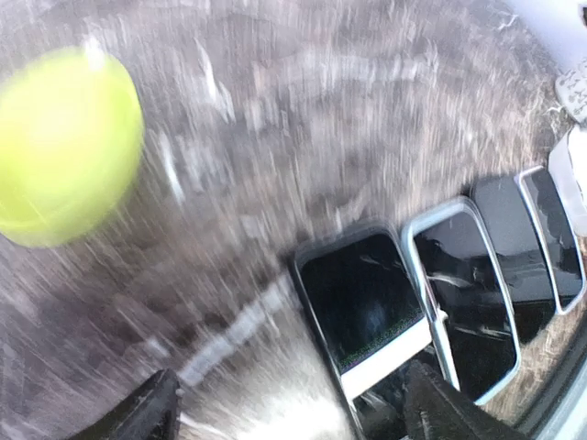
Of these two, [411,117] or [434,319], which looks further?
[411,117]

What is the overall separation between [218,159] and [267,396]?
15.5 centimetres

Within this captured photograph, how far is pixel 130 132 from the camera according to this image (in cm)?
14.9

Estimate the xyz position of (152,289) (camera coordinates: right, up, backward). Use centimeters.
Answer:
(-8.0, -4.1, -17.5)

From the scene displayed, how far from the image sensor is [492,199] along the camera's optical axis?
227 mm

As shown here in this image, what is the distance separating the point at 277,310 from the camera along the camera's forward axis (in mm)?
186

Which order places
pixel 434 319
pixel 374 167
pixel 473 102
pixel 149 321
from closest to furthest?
1. pixel 149 321
2. pixel 434 319
3. pixel 374 167
4. pixel 473 102

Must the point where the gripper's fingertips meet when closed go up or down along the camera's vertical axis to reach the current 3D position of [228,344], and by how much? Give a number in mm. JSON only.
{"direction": "down", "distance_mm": 19}

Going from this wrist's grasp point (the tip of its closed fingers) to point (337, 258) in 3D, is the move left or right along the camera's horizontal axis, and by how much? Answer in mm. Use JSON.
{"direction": "right", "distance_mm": 30}

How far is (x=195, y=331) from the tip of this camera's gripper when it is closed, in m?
0.099

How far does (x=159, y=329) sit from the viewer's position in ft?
0.554

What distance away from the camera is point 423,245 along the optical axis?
202 mm

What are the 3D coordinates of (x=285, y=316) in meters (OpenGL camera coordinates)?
(0.000, -0.058, -0.185)

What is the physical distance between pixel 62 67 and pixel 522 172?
39.1 cm

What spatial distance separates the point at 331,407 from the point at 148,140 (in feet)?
0.706

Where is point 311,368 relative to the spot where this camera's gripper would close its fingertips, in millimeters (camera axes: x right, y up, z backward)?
(13, -37, -87)

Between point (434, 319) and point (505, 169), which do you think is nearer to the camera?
point (434, 319)

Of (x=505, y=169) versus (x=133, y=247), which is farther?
(x=505, y=169)

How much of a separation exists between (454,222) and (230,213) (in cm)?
16.2

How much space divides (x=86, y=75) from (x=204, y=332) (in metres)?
0.177

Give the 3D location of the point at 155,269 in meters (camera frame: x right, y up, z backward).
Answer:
(-0.079, -0.029, -0.178)

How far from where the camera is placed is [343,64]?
0.826 feet

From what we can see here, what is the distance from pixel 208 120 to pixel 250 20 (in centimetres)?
12.1

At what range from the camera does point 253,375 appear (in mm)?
172

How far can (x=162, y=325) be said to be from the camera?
17.0cm

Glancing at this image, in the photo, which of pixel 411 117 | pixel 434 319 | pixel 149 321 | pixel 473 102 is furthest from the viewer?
pixel 473 102

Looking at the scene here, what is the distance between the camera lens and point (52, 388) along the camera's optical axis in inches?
5.61
